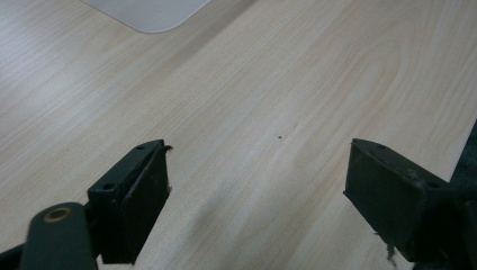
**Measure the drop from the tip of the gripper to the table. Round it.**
about 3 centimeters

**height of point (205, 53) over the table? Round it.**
about 0 centimeters

